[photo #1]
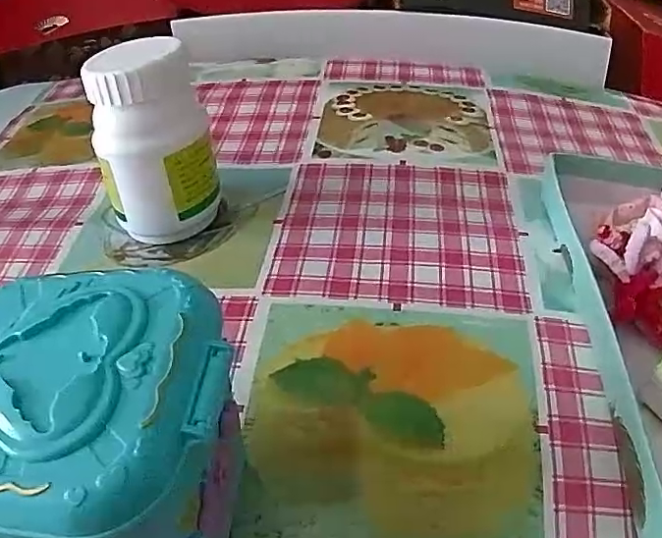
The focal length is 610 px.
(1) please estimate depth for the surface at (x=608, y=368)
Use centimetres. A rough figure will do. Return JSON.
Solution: {"estimate_cm": 21}
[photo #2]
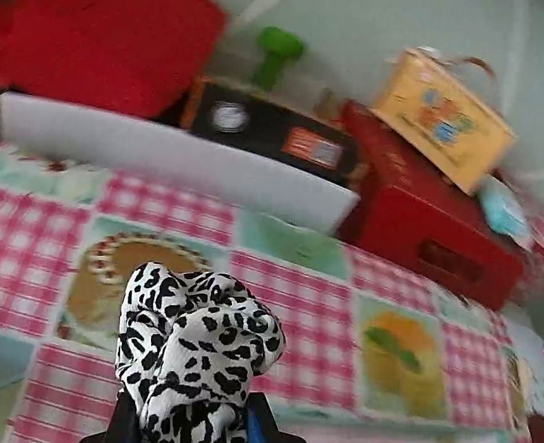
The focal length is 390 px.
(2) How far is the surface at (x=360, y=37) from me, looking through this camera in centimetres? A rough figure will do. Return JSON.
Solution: {"estimate_cm": 59}
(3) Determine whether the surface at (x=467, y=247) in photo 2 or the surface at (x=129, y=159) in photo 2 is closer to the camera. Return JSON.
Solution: {"estimate": "surface at (x=129, y=159) in photo 2"}
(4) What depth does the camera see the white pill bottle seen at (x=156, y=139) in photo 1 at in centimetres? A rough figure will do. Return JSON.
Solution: {"estimate_cm": 27}
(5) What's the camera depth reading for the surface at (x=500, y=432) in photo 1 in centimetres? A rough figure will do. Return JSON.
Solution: {"estimate_cm": 21}
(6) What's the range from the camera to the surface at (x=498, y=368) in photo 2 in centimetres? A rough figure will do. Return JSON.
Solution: {"estimate_cm": 40}
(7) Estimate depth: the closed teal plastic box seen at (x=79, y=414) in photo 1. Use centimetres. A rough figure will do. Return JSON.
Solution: {"estimate_cm": 12}
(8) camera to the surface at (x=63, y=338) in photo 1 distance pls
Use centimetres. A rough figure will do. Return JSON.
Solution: {"estimate_cm": 14}
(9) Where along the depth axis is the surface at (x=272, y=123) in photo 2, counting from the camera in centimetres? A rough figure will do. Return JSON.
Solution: {"estimate_cm": 39}
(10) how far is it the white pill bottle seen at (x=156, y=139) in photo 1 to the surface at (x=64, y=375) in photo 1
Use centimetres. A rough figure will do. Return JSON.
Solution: {"estimate_cm": 17}
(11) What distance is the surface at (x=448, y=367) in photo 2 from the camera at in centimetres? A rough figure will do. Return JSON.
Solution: {"estimate_cm": 36}
